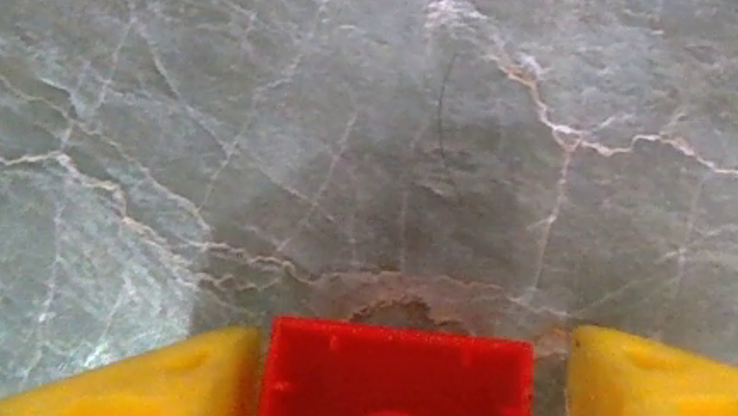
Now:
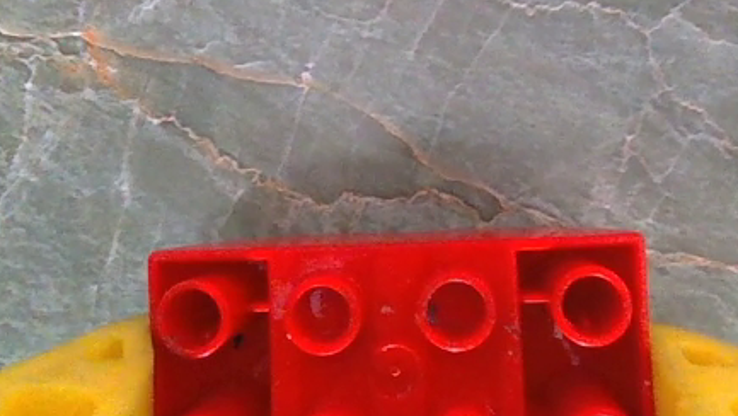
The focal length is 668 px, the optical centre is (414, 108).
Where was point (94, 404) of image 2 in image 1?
on the gripper
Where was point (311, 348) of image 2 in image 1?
moved
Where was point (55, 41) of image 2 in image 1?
out of view
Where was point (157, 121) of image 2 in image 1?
out of view
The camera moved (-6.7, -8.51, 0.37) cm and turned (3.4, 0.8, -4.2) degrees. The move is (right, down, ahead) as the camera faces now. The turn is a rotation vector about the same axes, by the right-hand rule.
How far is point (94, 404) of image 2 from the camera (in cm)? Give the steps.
Match in image 1: it moves with the camera, so can't triangulate
Estimated depth ~ 7.0 cm
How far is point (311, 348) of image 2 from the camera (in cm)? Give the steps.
Match in image 1: it moved, so can't triangulate
Estimated depth ~ 7.8 cm
